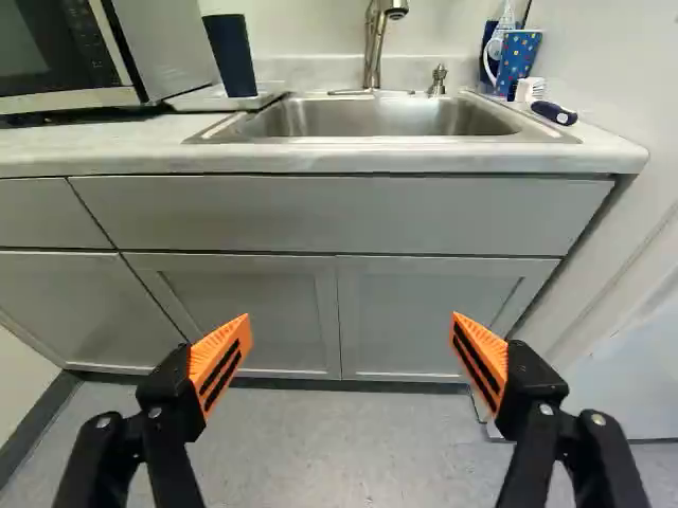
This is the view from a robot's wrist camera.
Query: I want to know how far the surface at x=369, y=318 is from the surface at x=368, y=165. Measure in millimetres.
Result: 387mm
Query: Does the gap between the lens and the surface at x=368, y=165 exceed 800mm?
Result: No
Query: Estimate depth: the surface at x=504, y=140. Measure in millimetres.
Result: 387mm
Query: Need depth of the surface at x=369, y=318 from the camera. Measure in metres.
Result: 0.643m
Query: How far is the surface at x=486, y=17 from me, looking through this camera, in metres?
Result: 0.707m
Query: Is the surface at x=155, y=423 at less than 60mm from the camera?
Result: No
